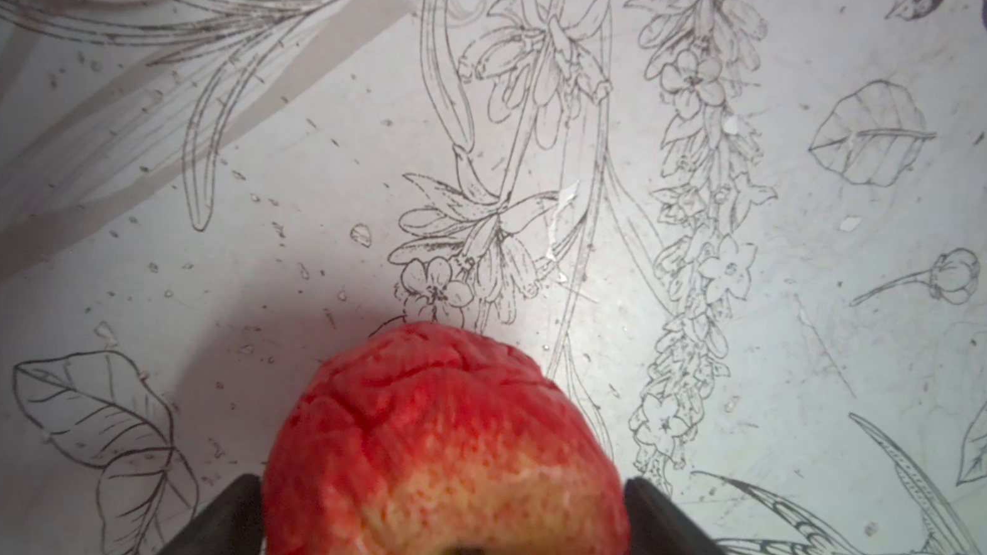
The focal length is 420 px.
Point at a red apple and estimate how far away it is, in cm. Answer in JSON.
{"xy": [447, 524], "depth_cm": 6.5}
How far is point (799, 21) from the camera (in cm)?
13.6
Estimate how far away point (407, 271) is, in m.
0.12
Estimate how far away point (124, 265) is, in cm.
11.1
